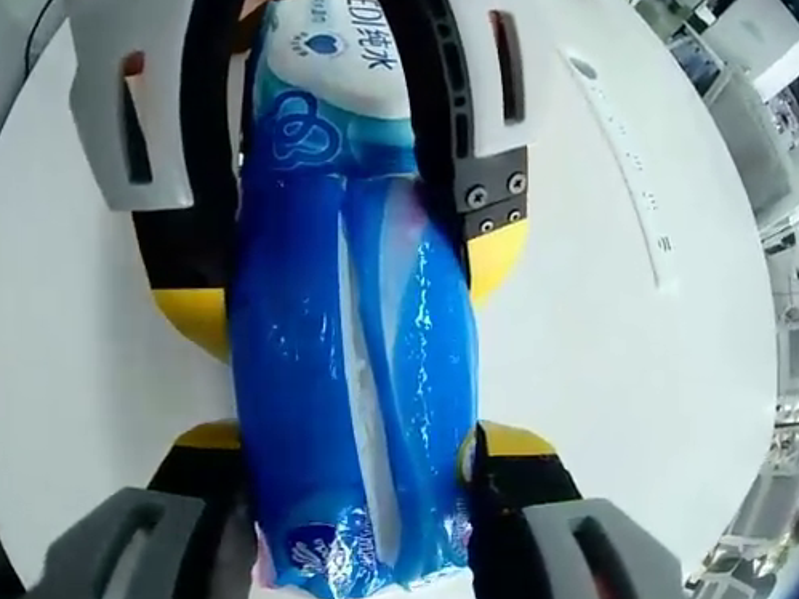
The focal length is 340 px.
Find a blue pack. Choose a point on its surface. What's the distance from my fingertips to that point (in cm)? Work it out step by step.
Where the fingertips would meet: pixel (392, 404), depth: about 12.8 cm
Blue pack: pixel (349, 309), depth: about 7.9 cm
Ahead = object depth - fingertip depth = 7.9 - 12.8 = -4.9 cm
Right of the fingertips: about -1.5 cm
Down from the fingertips: about -4.5 cm
Straight-line distance = sqrt(ahead^2 + right^2 + down^2) = sqrt((-4.9)^2 + (-1.5)^2 + (-4.5)^2) = 6.8 cm
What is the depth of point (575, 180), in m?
0.212
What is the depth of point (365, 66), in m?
0.119
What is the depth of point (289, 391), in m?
0.073
